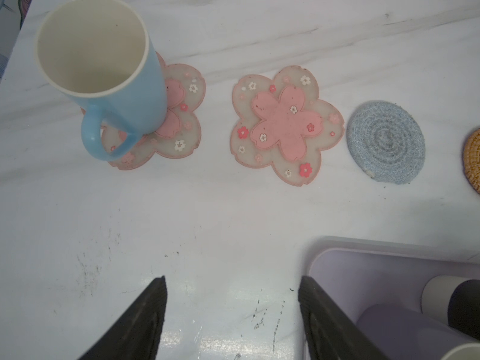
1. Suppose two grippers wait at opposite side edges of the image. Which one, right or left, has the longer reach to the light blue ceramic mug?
Right.
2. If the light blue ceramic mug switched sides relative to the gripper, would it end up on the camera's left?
No.
